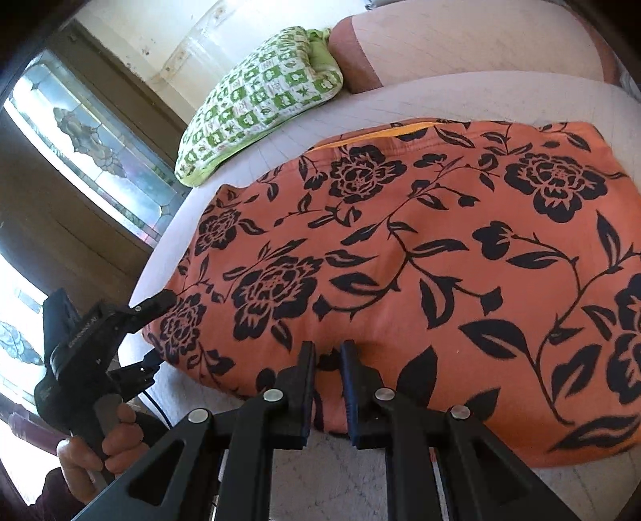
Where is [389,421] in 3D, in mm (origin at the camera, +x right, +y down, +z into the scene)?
(20, 44, 67)

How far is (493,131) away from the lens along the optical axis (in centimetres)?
14.9

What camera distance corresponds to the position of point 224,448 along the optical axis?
63mm

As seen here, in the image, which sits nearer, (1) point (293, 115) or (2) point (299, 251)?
(2) point (299, 251)

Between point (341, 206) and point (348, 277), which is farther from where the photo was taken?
point (341, 206)

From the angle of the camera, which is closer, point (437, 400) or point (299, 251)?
point (437, 400)

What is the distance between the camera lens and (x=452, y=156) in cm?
16.3

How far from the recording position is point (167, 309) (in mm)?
182

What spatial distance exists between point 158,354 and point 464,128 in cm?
38.0

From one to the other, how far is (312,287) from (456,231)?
0.093 meters

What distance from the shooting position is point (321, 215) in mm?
204

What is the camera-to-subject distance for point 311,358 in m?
0.105

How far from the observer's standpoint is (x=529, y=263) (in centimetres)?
9.5

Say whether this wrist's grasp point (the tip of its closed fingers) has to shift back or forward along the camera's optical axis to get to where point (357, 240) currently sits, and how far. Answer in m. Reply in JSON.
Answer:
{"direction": "forward", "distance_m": 0.033}

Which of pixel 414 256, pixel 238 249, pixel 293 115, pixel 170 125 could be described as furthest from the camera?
pixel 170 125

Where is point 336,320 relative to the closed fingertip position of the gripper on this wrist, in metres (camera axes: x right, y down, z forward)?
(0.005, -0.016, 0.001)

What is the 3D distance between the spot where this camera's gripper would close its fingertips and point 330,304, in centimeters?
2.5

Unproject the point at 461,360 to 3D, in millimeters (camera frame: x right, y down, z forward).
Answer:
(60, 35, 92)

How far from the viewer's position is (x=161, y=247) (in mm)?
553

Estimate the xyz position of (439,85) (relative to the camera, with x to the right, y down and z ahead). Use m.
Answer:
(0.203, -0.345, 0.297)

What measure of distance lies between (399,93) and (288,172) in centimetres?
28.8

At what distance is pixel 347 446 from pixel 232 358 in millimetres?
91

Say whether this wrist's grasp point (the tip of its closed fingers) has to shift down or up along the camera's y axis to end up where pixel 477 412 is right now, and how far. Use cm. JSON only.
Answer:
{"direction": "down", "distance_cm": 1.8}

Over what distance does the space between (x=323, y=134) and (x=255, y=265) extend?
0.296 meters

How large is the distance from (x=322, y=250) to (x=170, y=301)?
140 millimetres

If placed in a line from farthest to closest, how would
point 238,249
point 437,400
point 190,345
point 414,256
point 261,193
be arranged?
point 261,193, point 238,249, point 190,345, point 414,256, point 437,400

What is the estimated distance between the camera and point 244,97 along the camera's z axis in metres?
0.431
